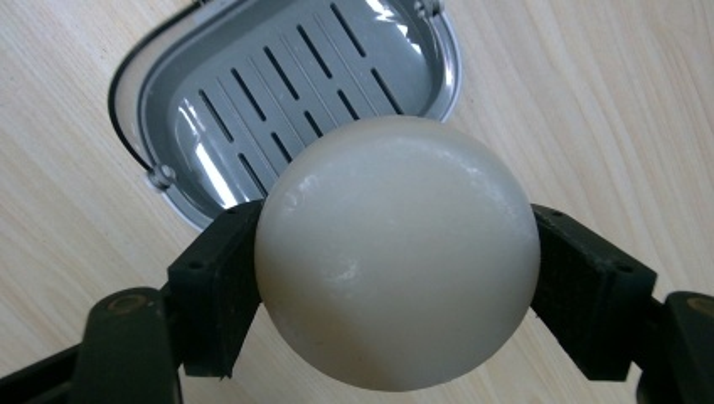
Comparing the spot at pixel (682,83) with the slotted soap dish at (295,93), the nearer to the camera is the slotted soap dish at (295,93).
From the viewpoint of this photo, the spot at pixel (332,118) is 175 mm away.
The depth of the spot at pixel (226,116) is 162 mm.
